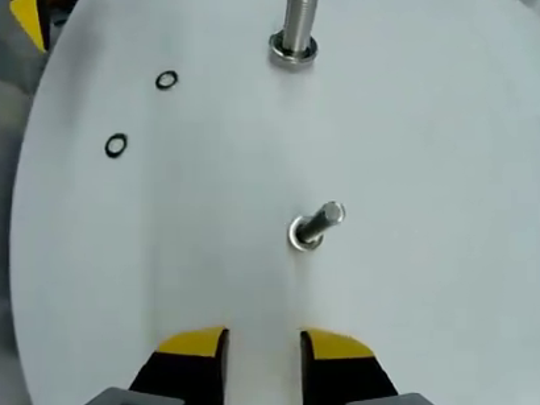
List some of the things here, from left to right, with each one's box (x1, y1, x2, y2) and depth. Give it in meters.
1. black rubber ring: [155, 70, 178, 90]; 0.186 m
2. silver metal bolt: [288, 202, 345, 251]; 0.144 m

